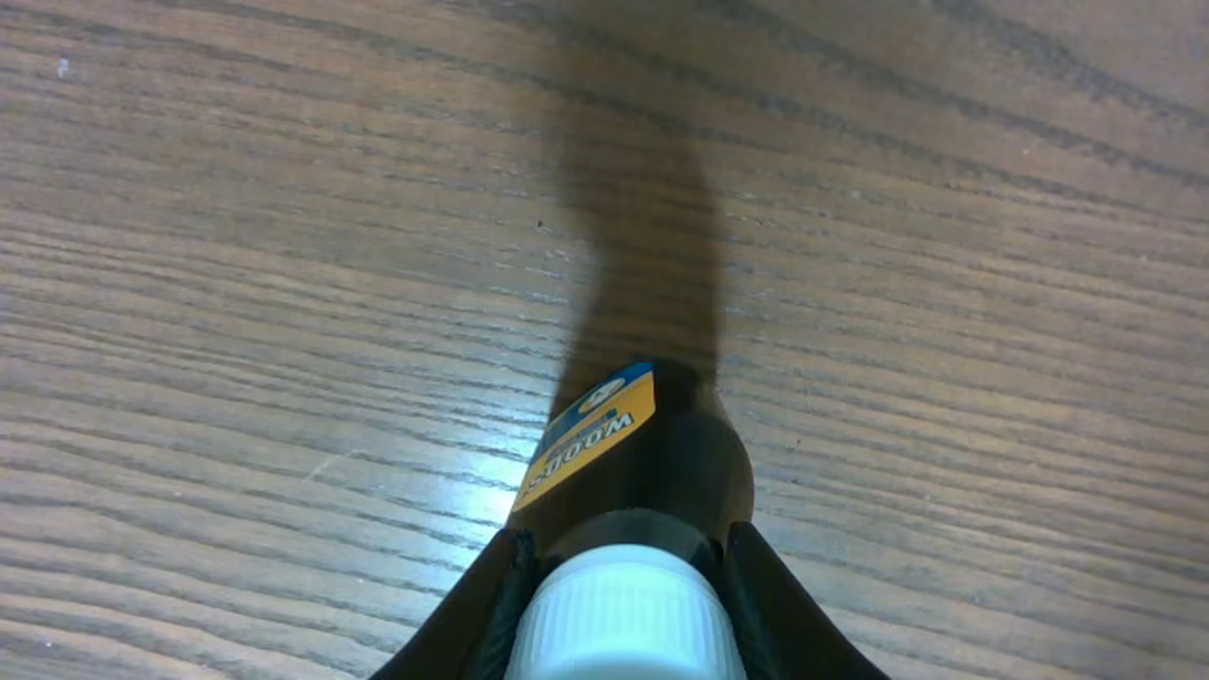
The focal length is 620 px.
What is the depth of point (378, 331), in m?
0.17
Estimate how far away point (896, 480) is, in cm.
17.6
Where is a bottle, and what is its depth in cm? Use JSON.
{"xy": [628, 584], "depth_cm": 7.4}
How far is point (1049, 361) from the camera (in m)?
0.17
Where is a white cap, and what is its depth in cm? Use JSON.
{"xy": [624, 622], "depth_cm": 6.9}
